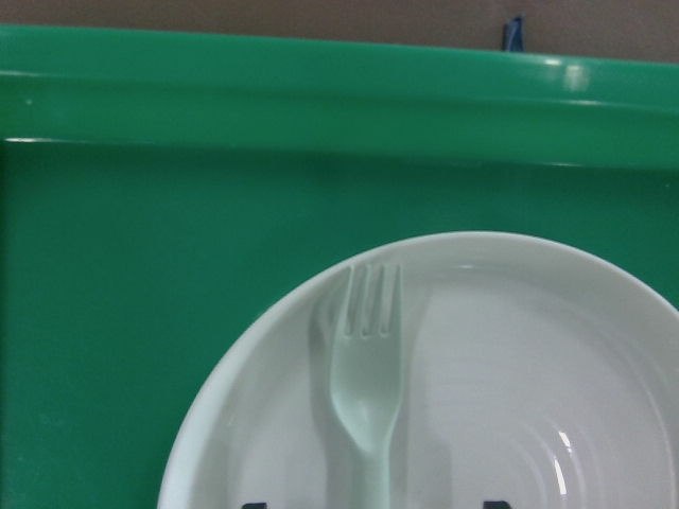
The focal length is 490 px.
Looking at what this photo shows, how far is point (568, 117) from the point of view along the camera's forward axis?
144mm

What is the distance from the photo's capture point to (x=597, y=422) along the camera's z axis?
168 millimetres

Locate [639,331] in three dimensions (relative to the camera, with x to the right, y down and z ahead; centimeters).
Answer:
(9.8, 2.4, 16.1)

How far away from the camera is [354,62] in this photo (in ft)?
0.430

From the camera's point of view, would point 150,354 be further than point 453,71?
Yes

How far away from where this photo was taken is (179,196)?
0.529 feet

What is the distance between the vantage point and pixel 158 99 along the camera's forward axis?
13.7 cm

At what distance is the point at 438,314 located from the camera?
0.530 feet

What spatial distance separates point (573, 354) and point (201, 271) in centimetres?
12.8

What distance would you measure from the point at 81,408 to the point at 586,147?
7.32 inches

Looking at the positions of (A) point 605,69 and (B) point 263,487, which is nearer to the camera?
(A) point 605,69

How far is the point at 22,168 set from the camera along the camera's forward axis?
0.516 ft

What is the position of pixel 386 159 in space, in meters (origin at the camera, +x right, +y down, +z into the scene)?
(0.016, -0.033, 0.165)

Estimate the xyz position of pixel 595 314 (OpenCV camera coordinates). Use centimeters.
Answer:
(8.5, 1.9, 16.3)

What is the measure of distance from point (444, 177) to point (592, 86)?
0.051 metres

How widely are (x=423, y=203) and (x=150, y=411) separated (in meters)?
0.115

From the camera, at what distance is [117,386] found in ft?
0.530

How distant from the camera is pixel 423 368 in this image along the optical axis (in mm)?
162

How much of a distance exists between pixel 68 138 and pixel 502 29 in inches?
5.86

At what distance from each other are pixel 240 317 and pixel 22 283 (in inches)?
2.76
